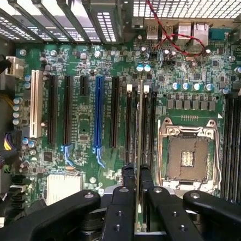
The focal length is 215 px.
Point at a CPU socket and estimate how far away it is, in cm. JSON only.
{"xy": [187, 156], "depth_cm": 27.1}
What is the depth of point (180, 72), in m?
0.271
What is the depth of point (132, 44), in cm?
27.5
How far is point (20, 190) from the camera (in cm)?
27.7
